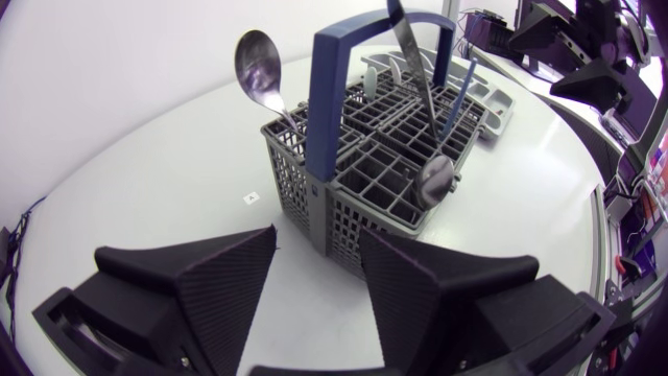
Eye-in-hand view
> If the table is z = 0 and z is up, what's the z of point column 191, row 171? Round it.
0 in
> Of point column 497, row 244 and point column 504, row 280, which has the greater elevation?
point column 504, row 280
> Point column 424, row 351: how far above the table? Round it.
7 in
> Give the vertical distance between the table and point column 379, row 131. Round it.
5 in
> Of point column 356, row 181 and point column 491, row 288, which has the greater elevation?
point column 491, row 288
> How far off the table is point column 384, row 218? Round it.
5 in
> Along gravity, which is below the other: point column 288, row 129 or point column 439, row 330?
point column 288, row 129
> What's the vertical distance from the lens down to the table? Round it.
9 in
